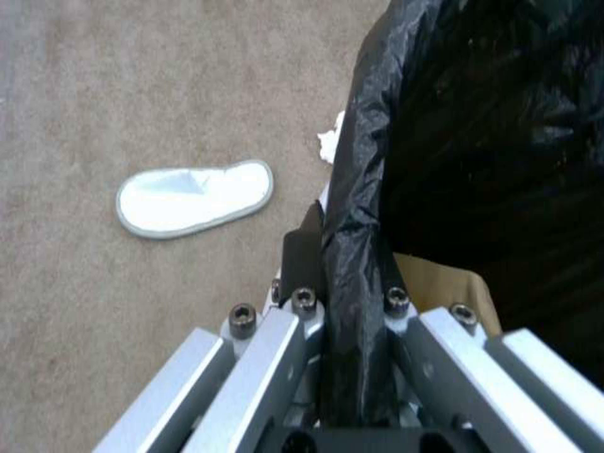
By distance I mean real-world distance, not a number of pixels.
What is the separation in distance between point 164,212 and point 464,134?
47.5 cm

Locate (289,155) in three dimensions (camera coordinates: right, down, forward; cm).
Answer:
(-2.7, -10.8, 62.5)

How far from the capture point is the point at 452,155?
7.73 inches

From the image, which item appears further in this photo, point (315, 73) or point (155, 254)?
point (315, 73)

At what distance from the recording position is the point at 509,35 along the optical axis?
0.522 ft

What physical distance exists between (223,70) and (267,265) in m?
0.393

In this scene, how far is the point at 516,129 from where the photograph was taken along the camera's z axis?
18.8 cm

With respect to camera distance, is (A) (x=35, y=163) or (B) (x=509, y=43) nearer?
(B) (x=509, y=43)

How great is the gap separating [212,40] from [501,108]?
2.374ft

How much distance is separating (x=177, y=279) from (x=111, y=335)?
4.30 inches

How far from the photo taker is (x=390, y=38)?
11.7cm

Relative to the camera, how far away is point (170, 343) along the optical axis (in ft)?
1.503

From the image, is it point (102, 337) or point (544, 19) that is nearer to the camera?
point (544, 19)

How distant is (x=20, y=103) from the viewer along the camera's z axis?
618 mm

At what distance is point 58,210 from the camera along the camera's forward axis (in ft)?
1.738

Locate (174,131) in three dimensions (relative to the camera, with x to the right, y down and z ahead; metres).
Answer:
(-0.260, -0.146, 0.625)

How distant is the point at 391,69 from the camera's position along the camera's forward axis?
0.113 metres

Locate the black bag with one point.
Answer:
(359,207)
